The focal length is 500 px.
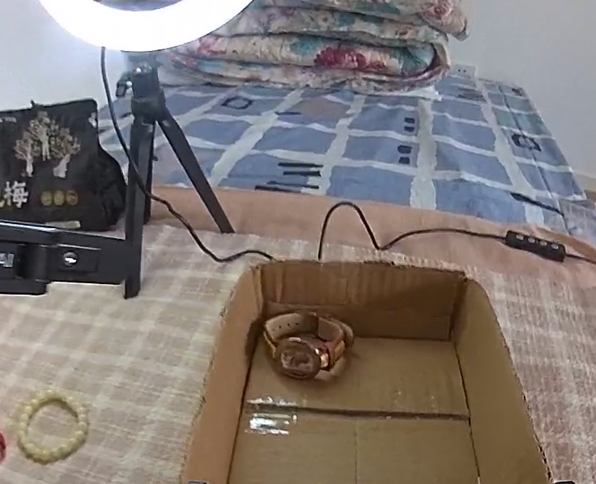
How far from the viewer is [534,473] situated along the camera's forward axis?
0.209 meters

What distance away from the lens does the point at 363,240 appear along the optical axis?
0.505 meters

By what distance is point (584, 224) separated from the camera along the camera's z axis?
23.52 inches

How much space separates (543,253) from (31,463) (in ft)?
1.682

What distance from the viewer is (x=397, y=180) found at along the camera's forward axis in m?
0.677

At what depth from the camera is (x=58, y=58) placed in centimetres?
91.0

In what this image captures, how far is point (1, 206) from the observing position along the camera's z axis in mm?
533

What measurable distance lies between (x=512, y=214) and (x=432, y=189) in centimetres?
11.3

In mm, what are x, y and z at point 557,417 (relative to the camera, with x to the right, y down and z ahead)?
(182, 119, 300)

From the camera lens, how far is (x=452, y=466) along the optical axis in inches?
10.64

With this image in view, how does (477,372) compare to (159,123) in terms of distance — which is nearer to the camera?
(477,372)

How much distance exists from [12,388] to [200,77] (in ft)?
3.124

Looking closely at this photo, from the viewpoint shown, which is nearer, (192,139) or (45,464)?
(45,464)

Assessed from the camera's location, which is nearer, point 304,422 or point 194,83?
point 304,422

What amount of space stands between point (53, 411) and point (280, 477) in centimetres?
17.8

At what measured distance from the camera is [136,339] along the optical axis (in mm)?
382

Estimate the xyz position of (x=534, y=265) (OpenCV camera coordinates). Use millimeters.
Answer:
(241, 18, 475)

